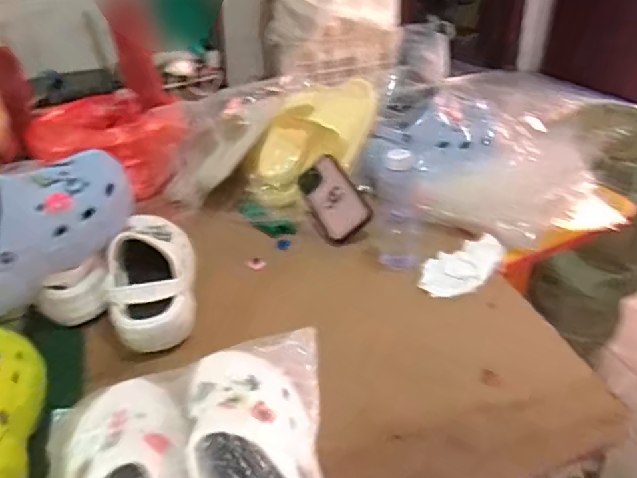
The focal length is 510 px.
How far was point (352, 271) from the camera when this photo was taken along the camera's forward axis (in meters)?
0.74

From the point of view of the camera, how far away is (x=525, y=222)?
754 millimetres

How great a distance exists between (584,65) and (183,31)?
6.077 feet

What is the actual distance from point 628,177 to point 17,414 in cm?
121.7

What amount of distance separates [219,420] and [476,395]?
28.1 cm

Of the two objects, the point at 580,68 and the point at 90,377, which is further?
the point at 580,68

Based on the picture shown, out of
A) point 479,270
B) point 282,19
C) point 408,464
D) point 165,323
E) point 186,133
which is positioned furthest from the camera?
point 282,19

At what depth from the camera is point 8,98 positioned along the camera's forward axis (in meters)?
1.35

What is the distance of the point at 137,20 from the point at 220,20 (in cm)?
37.4

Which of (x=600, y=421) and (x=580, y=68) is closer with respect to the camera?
(x=600, y=421)

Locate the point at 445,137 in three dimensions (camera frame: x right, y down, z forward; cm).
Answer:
(21.1, -16.8, 84.4)

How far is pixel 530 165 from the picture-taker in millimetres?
835

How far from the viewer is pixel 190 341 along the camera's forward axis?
674mm

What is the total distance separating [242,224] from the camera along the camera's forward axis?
2.763 feet

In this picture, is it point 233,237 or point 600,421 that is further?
point 233,237

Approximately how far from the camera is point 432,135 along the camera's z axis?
84.6 centimetres

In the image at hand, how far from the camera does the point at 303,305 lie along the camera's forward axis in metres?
0.70

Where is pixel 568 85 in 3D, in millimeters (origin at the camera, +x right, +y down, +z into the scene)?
(1247, -766, 2516)

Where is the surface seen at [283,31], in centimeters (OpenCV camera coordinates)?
(-14.8, -87.5, 217.0)

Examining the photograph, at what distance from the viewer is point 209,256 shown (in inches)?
30.63

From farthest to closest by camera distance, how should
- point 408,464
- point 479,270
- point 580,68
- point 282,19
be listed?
point 580,68 > point 282,19 > point 479,270 > point 408,464

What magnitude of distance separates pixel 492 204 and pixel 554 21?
2.16 meters

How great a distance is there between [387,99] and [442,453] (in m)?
0.57
